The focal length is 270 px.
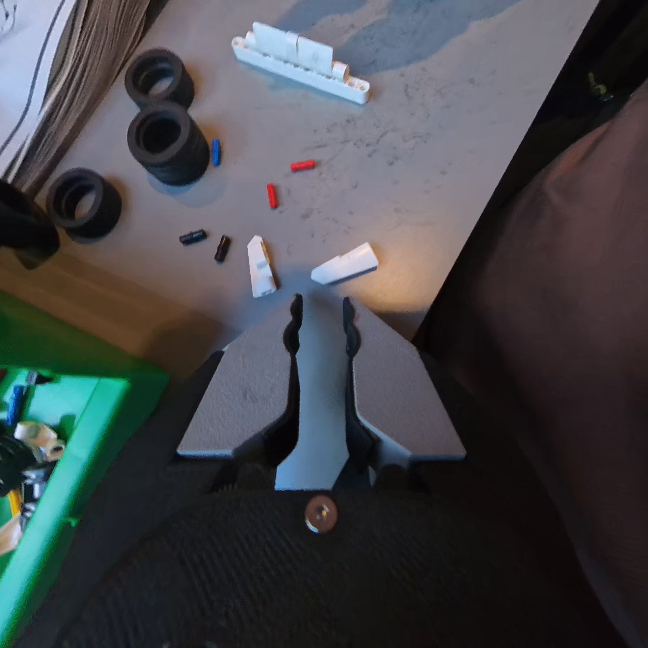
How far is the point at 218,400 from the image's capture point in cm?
7.7

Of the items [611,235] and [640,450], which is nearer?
[640,450]

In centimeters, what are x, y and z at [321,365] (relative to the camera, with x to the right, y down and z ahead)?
(-0.1, 2.4, 15.8)

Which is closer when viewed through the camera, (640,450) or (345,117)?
(640,450)

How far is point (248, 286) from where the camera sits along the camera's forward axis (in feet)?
0.557

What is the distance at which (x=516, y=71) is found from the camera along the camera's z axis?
0.550ft

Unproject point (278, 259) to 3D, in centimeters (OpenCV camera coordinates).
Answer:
(-2.8, -4.0, 17.0)

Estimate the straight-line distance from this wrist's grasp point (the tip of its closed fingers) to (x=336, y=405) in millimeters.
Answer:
61

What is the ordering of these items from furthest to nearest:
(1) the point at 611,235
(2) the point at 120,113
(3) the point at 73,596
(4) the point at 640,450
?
(2) the point at 120,113
(1) the point at 611,235
(4) the point at 640,450
(3) the point at 73,596

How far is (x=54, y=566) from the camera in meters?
0.116

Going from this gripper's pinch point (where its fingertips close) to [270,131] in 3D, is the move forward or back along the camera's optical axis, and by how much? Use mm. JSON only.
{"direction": "forward", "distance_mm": 30}

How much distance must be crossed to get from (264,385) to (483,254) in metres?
0.160

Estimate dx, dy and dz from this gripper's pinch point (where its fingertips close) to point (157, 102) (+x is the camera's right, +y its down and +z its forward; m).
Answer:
(-0.110, -0.131, 0.027)

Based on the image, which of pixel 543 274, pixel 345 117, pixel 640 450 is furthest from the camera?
pixel 345 117

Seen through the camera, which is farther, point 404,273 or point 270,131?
point 270,131

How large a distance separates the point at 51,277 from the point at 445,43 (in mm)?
306

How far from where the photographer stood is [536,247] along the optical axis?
146 millimetres

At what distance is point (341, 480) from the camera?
0.496 ft

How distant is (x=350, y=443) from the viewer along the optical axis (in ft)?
0.258

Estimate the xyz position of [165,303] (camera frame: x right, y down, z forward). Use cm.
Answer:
(-10.2, -1.3, 17.5)

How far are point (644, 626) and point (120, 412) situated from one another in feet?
0.671

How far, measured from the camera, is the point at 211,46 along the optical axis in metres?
0.197

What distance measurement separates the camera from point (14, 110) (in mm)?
180

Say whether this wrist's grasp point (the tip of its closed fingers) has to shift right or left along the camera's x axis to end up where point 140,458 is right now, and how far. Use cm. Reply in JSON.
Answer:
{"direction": "left", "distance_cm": 4.2}

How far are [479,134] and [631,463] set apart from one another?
0.179 metres

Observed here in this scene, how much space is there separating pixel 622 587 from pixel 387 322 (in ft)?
0.427

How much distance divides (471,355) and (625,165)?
4.36 inches
